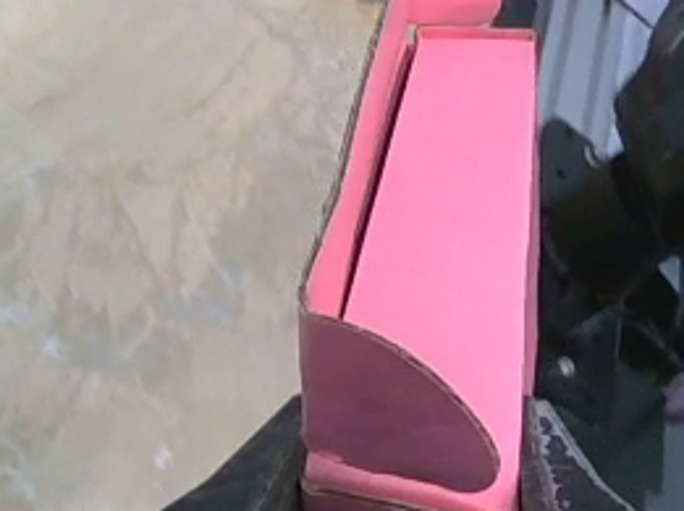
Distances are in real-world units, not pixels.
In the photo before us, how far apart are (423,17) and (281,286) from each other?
25.2 cm

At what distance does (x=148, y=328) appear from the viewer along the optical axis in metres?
0.396

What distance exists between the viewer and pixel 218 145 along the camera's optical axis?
463mm

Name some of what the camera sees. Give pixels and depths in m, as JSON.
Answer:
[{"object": "box", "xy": [428, 268], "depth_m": 0.138}]

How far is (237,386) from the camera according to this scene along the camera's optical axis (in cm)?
40.5

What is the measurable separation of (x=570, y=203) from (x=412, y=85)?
0.362 m

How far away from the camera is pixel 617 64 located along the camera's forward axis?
71.2 centimetres

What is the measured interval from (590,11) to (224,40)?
1.117 feet

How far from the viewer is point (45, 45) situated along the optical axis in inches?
17.25

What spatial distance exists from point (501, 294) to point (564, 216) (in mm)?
402

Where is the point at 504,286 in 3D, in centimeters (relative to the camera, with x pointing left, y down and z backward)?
(-2.2, 0.4, -13.6)

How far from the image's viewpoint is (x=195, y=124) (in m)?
0.463

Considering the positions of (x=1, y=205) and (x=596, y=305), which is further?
(x=596, y=305)

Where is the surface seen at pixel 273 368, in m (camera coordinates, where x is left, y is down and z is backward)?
(0.026, 0.045, -0.419)

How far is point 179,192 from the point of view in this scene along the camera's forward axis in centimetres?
43.8

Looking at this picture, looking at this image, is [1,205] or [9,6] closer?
[1,205]

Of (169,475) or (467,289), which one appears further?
(169,475)

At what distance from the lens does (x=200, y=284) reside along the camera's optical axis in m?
0.420
